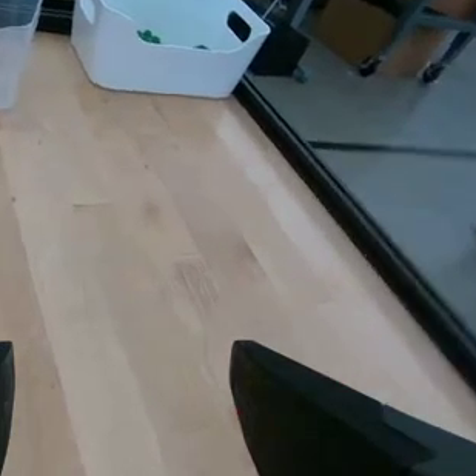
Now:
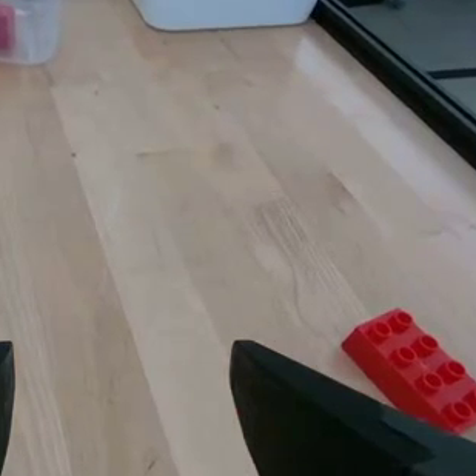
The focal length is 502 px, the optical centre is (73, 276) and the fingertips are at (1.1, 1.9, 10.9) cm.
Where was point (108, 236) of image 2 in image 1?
[42, 284]
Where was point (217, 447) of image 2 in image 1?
out of view
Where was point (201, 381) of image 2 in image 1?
[119, 426]
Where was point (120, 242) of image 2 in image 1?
[53, 290]
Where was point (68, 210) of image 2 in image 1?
[5, 254]
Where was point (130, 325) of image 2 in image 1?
[58, 371]
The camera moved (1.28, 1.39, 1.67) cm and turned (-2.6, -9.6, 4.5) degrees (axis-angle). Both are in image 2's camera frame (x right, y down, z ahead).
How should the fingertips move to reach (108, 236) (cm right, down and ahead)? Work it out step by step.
Match in image 1: (42, 284)
Lens distortion: small
With the camera's turn undone = (42, 284) rotated by (2.6, 9.6, -4.5) degrees = (126, 260)
Disparity in y = 260 - 236 = 24 px
Pixels from centre = 260 - 276 = -16 px
Depth = (focal length * move down - pixels from centre * move ahead) / disparity = (502 * 1.39 - (-16) * 1.67) / 24 = (697.78 - (-26.72)) / 24 = 724.5 / 24 = 30.2 cm
Right of the camera = (x - centre x) * depth / focal length = (108 - 73) * 30.2 / 502 = 2.1 cm
Down from the camera = (y - centre y) * depth / focal length = (236 - 276) * 30.2 / 502 = -2.4 cm
From the fingertips = (right, down, depth) - fingertips = (2.1, -2.4, 30.2) - (1.1, 1.9, 10.9) = (1.0, -4.3, 19.3) cm
Between the fingers? no
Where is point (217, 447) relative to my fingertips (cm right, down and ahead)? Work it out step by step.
Match in image 1: out of view, so can't triangulate
Estimated depth ~ 22.6 cm
Right of the camera = (x - centre x) * depth / focal length = (217 - 73) * 22.6 / 502 = 6.5 cm
Down from the camera = (y - centre y) * depth / focal length = (447 - 276) * 22.6 / 502 = 7.7 cm
From the fingertips = (right, down, depth) - fingertips = (6.5, 7.7, 22.6) - (1.1, 1.9, 10.9) = (5.4, 5.8, 11.7) cm
Between the fingers? no
